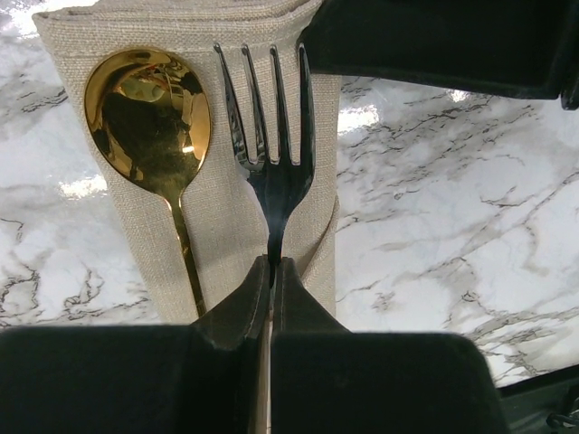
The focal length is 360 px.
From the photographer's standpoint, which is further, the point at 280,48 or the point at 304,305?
the point at 280,48

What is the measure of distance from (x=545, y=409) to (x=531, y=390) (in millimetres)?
45

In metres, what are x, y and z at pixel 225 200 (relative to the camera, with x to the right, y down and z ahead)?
(-0.028, -0.009, 0.151)

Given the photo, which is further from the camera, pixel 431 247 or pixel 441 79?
pixel 431 247

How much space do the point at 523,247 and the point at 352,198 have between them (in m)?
0.122

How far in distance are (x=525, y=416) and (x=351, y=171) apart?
332mm

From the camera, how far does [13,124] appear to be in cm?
13.3

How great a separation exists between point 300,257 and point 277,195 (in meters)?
0.050

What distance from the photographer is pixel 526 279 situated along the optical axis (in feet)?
0.764

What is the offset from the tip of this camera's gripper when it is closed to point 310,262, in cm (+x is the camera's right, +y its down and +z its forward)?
(1.6, 0.1, 2.3)

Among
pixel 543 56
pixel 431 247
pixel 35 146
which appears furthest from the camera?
pixel 431 247

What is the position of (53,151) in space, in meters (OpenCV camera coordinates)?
(-0.095, -0.028, 0.140)

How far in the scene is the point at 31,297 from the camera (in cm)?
17.3

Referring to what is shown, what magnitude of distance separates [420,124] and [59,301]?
197 mm

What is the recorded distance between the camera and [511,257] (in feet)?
0.718

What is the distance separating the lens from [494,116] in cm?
16.7

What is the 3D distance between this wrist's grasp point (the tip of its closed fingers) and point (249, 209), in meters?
0.028

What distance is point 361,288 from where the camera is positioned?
21.0 cm

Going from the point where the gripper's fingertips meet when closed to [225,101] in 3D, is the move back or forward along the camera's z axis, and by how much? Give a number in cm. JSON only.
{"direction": "back", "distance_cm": 1.8}

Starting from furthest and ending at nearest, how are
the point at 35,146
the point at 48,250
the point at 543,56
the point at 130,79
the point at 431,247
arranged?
the point at 431,247
the point at 48,250
the point at 35,146
the point at 130,79
the point at 543,56

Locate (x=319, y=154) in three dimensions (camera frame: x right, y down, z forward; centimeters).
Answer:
(1.2, -2.8, 14.9)

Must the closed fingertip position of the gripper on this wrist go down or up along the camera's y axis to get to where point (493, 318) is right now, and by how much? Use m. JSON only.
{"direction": "down", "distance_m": 0.050}

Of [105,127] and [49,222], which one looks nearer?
[105,127]

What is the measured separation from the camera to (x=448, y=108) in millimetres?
161

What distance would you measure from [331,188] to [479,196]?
90 millimetres

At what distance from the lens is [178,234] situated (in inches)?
5.93

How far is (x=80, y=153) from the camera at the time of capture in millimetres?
142
